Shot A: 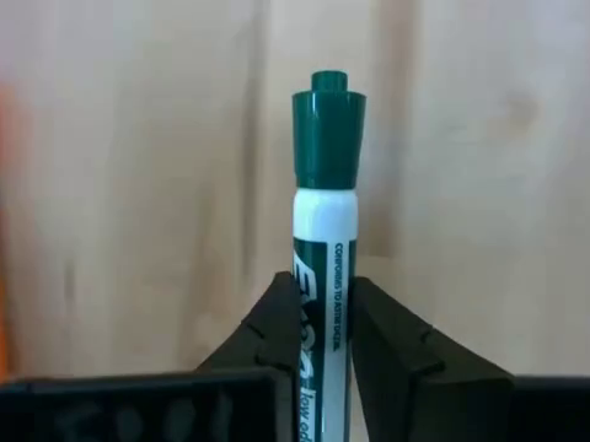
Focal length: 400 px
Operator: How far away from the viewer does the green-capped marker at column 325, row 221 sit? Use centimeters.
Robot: Approximately 8.9 cm.
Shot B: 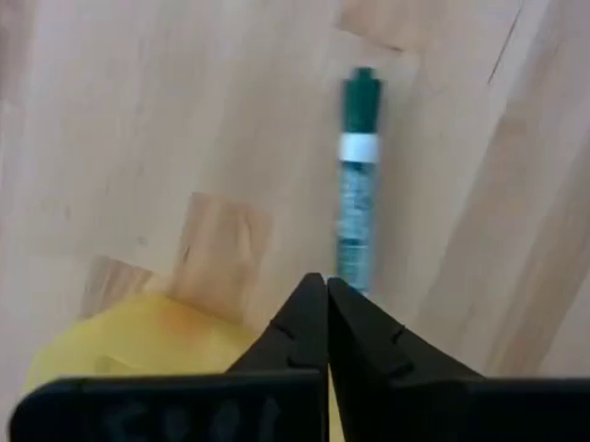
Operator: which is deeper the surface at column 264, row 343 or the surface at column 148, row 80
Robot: The surface at column 148, row 80.
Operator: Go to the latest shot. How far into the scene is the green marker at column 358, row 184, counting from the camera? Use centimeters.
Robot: Approximately 18.7 cm.
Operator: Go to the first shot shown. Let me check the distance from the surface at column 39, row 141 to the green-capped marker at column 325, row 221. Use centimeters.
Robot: Approximately 9.0 cm.
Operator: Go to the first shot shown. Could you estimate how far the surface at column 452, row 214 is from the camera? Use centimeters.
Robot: Approximately 12.2 cm.
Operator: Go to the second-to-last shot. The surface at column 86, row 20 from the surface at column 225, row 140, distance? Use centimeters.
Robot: Approximately 5.2 cm.
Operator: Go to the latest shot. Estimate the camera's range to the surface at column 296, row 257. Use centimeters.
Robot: Approximately 21.1 cm.
